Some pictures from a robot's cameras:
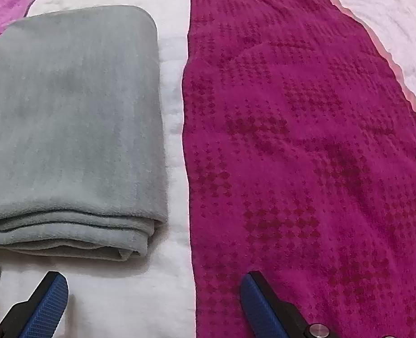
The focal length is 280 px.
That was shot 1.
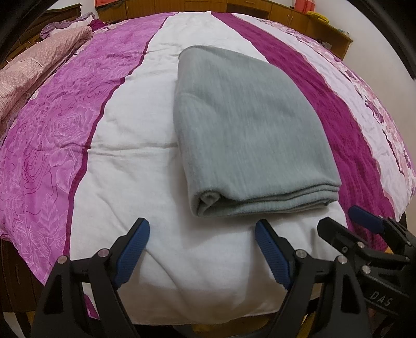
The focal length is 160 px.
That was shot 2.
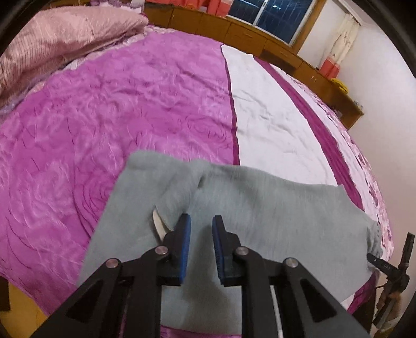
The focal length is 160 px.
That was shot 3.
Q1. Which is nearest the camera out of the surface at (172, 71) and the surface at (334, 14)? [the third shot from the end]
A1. The surface at (172, 71)

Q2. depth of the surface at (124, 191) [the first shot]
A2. 11.6 centimetres

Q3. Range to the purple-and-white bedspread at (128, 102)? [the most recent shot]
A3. 20.2 centimetres

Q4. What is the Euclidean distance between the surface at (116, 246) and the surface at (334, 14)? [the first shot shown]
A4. 29.3 centimetres

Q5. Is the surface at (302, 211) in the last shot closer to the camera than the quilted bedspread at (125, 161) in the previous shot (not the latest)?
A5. No

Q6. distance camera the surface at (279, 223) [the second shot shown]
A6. 12.1 centimetres

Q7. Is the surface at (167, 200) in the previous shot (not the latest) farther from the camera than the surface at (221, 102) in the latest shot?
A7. No

